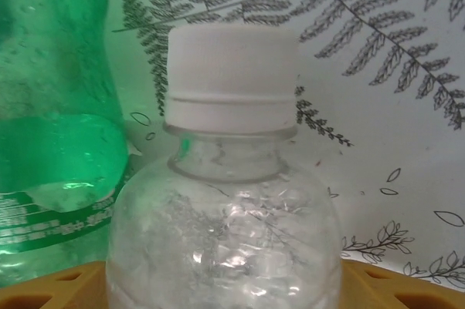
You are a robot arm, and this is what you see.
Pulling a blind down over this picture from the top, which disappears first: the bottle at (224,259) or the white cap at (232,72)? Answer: the white cap
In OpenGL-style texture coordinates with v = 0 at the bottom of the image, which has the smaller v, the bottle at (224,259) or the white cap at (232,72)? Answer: the bottle
